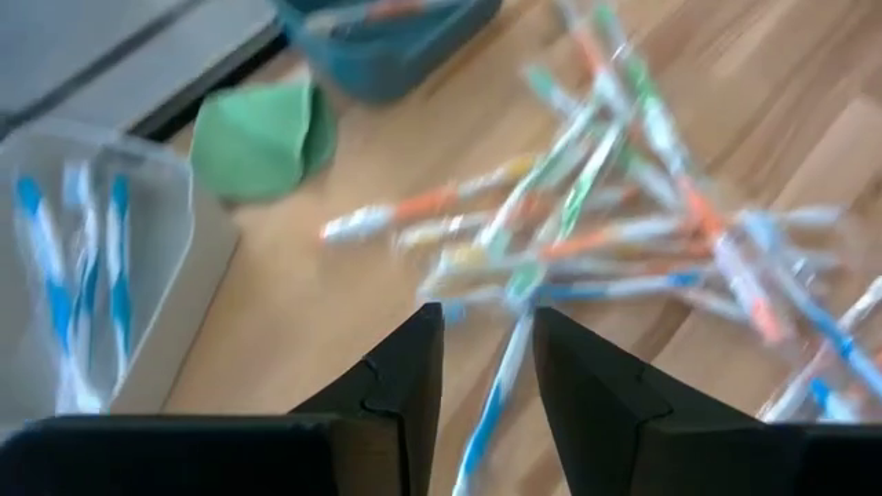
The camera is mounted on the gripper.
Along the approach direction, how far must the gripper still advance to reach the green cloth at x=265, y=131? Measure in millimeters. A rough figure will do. About 270 mm, forward only.
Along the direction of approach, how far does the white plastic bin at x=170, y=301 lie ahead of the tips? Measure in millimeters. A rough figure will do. Roughly 153 mm.
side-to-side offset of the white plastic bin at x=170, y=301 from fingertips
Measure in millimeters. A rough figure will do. About 182 mm left.
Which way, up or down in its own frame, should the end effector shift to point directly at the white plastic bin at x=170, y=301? Go down.
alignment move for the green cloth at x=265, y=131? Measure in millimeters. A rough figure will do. It needs 154 mm left and 24 mm up.
